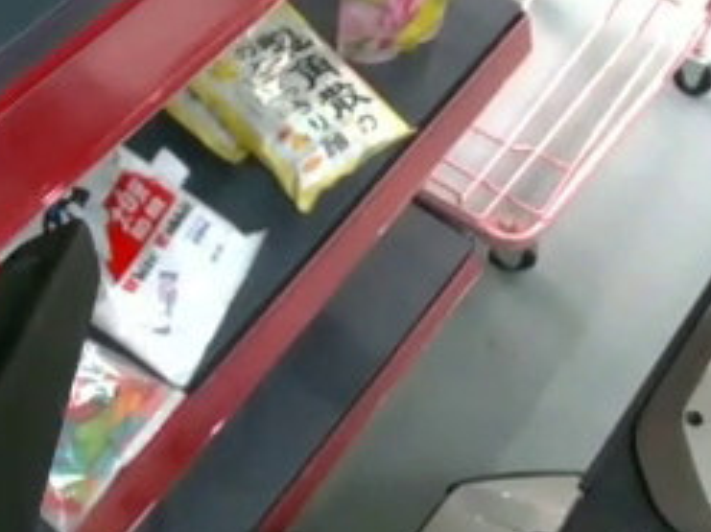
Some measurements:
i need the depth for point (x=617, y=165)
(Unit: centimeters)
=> 158.9
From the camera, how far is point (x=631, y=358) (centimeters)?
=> 141.8
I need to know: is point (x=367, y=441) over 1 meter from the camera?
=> Yes.
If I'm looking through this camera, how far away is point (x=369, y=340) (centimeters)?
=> 118.1
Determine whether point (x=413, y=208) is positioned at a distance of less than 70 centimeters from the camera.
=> No.
